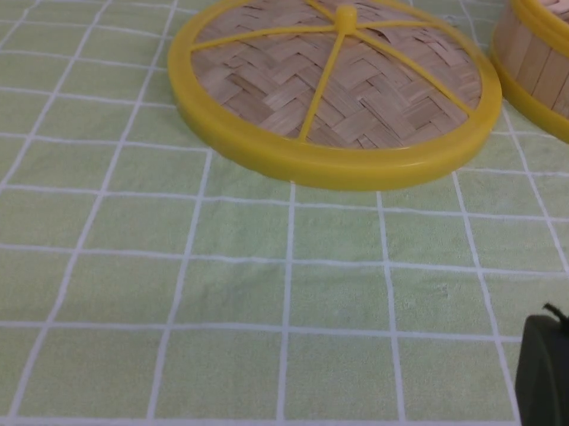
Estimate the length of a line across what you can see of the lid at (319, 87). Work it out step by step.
Real span ≈ 21.0 cm
Edge pixels: (171, 78), (500, 98)
Span in the image = √((500 - 171)² + (98 - 78)²) = 330 px
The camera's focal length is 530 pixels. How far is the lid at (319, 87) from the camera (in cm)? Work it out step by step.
Depth = focal length × real span / span in the image = 530 × 21.0 / 330 = 33.7 cm
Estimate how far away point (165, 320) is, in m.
0.225
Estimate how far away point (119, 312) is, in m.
0.225
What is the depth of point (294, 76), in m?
0.321
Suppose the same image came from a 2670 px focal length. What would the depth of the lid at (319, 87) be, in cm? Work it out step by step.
Depth = focal length × real span / span in the image = 2670 × 21.0 / 330 = 169.9 cm
